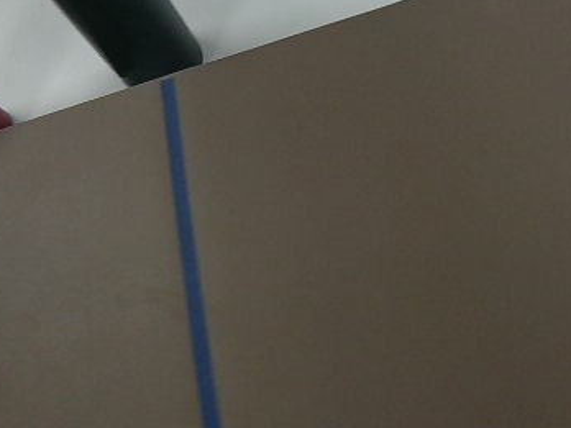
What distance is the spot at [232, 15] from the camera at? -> About 65.4 centimeters
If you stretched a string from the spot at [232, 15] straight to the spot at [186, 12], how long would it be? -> About 4.4 centimeters
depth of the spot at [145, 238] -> About 45.8 centimeters
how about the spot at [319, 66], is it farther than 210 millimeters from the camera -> Yes
